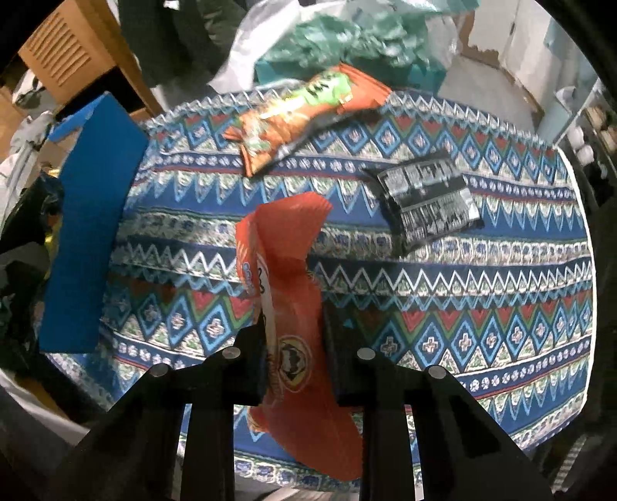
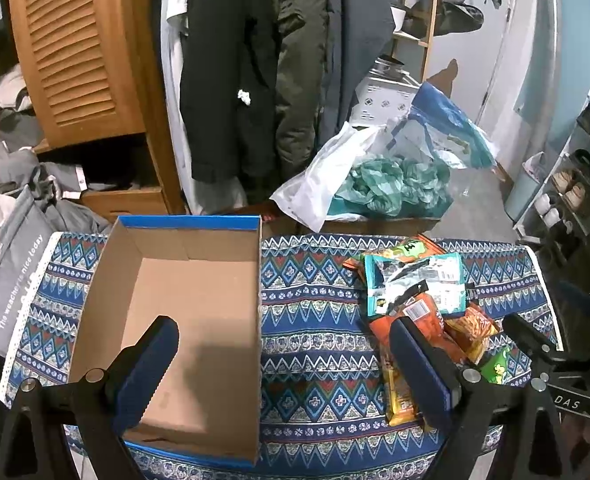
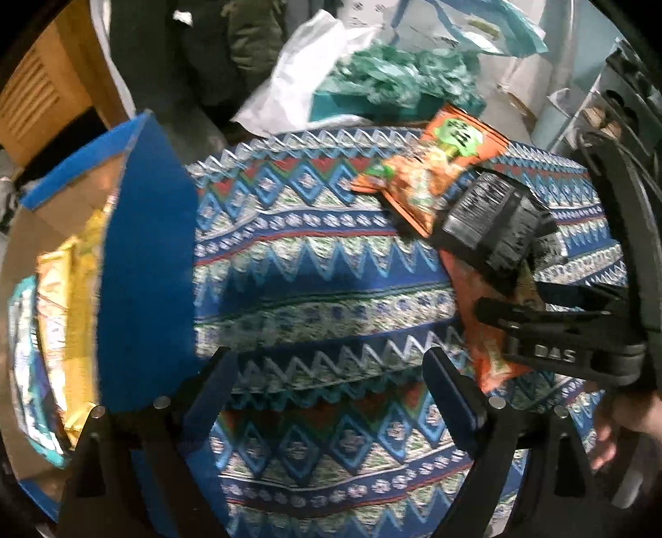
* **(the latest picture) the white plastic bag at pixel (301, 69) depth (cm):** 28.8
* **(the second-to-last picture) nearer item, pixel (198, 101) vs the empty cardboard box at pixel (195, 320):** empty cardboard box at pixel (195, 320)
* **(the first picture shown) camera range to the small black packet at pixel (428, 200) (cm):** 17.7
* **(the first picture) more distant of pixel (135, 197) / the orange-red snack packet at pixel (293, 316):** pixel (135, 197)
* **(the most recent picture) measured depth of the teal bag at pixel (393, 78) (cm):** 25.5
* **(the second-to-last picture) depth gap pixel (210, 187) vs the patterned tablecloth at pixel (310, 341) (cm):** 40.8
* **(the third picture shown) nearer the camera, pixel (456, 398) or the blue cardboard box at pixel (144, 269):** pixel (456, 398)
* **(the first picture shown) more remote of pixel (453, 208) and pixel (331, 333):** pixel (453, 208)
